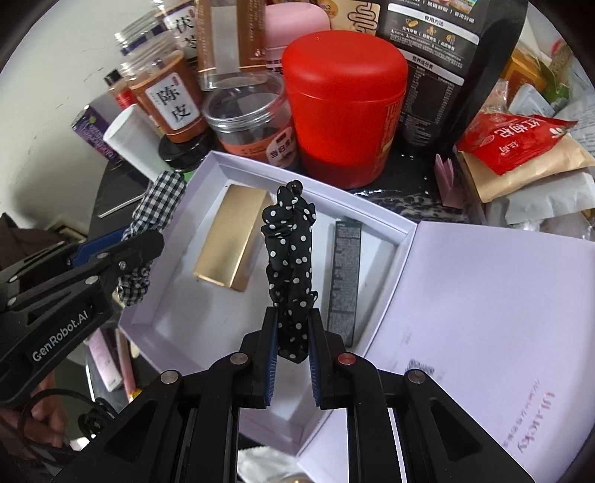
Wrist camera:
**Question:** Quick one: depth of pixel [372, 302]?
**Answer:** Roughly 8.1 inches.

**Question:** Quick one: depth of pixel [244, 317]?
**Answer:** Roughly 8.8 inches.

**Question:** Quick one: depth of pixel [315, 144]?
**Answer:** Roughly 7.5 inches.

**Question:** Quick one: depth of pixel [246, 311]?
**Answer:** Roughly 8.9 inches.

